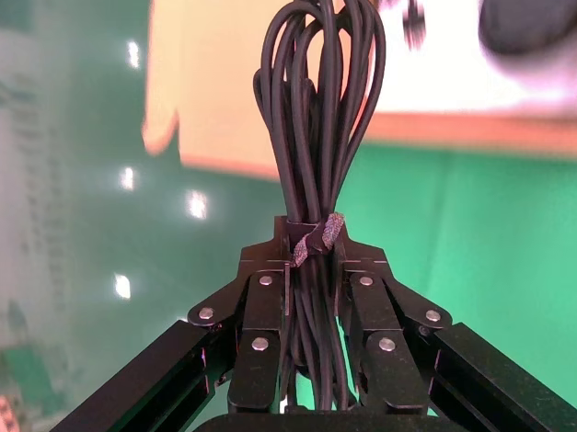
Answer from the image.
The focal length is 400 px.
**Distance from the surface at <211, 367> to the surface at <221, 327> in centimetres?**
1.0 centimeters

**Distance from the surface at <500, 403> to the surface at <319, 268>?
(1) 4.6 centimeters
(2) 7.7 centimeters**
2

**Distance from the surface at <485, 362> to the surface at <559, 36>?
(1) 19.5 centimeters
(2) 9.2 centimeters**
1

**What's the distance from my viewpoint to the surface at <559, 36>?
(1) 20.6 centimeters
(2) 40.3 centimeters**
1

